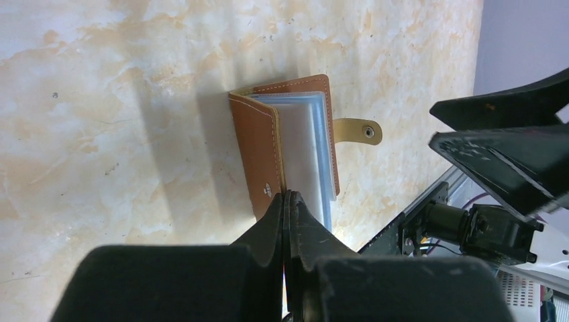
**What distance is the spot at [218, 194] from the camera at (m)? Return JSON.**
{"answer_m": 0.213}

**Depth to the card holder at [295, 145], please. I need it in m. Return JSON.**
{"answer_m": 0.188}

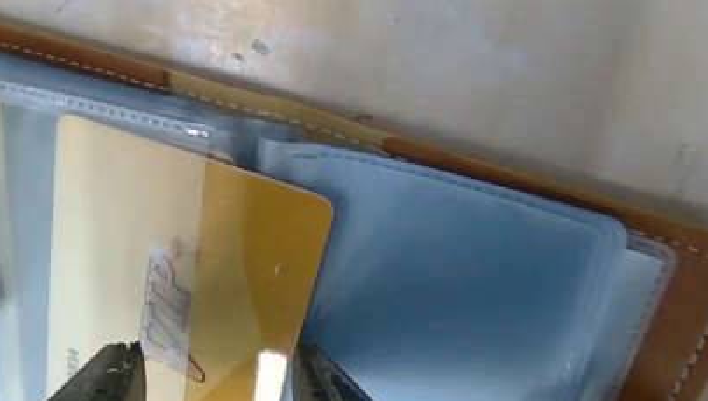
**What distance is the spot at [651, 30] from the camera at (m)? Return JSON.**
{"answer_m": 0.115}

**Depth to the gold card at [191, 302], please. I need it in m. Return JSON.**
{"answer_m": 0.147}

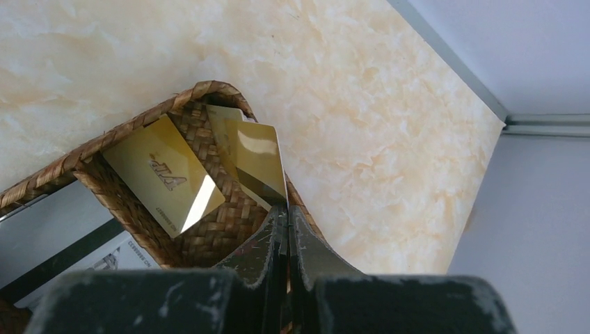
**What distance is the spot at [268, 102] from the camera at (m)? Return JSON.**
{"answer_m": 0.277}

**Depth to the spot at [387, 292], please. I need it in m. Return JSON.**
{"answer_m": 0.032}

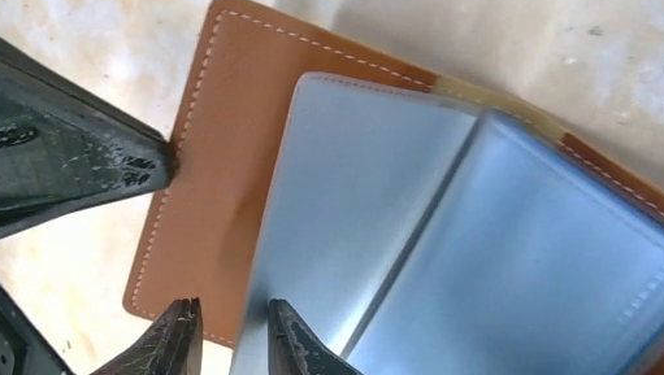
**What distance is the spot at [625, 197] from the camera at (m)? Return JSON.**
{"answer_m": 0.117}

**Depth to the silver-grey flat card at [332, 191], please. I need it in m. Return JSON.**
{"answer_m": 0.130}

